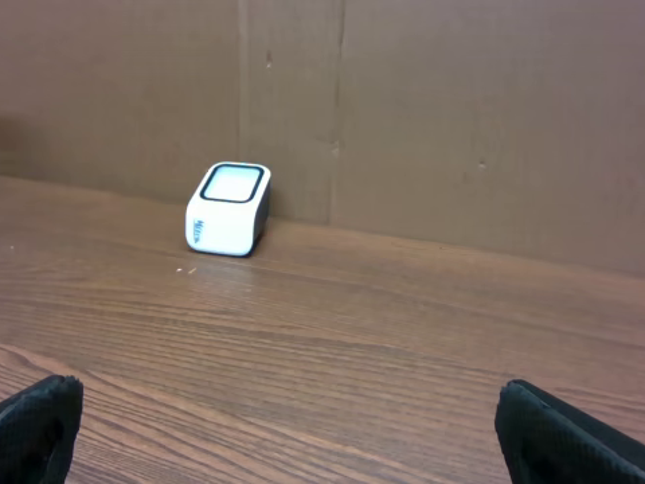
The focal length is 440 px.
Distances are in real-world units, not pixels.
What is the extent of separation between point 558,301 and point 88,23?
30.13 inches

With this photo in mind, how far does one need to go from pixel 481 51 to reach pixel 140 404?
0.52 meters

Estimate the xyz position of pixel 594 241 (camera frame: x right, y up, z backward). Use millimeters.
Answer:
(347, 1, -582)

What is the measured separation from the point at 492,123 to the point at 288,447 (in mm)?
451

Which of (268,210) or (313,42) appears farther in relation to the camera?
(268,210)

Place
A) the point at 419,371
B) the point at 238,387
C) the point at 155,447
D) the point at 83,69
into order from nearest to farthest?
the point at 155,447 → the point at 238,387 → the point at 419,371 → the point at 83,69

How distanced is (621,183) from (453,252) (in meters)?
0.21

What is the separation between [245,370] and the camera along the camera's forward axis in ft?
1.22

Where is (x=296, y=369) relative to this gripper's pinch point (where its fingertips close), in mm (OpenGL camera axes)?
(-16, -75, -283)

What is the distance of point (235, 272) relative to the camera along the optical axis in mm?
521

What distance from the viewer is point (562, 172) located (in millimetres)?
559

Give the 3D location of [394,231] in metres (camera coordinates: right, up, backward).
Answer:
(0.104, 0.015, -0.648)

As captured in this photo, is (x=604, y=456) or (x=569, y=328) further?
(x=569, y=328)

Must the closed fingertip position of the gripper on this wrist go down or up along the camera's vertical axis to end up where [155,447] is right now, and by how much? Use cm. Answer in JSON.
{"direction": "down", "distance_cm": 10.8}

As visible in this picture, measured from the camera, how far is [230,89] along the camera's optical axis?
62.8cm

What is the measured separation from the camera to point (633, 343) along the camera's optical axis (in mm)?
449

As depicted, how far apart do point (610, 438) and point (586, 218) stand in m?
0.58

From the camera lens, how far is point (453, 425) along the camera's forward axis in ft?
1.10

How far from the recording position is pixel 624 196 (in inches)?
21.71

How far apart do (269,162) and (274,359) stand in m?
0.35

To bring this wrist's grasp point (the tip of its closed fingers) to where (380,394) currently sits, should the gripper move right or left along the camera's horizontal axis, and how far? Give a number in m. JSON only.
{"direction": "right", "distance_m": 0.054}

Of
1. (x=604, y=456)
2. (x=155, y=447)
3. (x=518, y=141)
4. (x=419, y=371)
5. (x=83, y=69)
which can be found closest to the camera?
(x=604, y=456)

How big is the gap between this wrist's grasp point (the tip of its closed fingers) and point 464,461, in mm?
263

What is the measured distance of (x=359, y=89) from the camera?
0.58 m

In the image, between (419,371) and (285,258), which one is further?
(285,258)

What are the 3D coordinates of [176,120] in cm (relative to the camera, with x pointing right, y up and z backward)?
(-23.1, 19.2, -67.2)

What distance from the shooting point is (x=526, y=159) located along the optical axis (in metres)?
0.56
